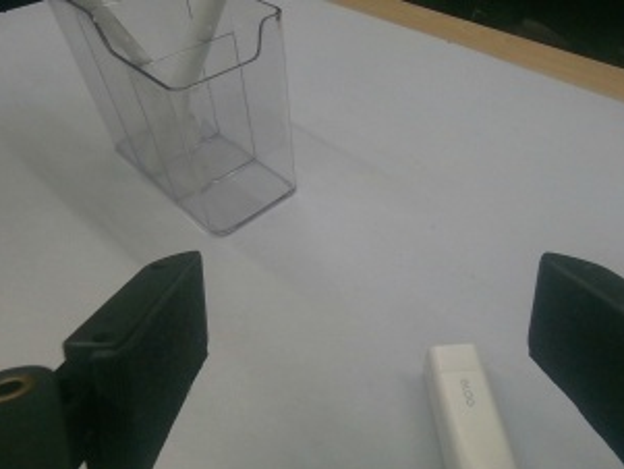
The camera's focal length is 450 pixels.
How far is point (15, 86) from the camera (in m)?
0.370
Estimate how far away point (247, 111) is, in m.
0.210
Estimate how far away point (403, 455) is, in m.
0.166
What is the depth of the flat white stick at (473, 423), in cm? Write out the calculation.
Real size ≈ 2.2 cm
Endpoints: (437, 432), (498, 417)
Apparent size = √((498 - 437)² + (432 - 417)²) = 63 px
Depth = focal length × real size / apparent size = 450 × 2.2 / 63 = 15.7 cm
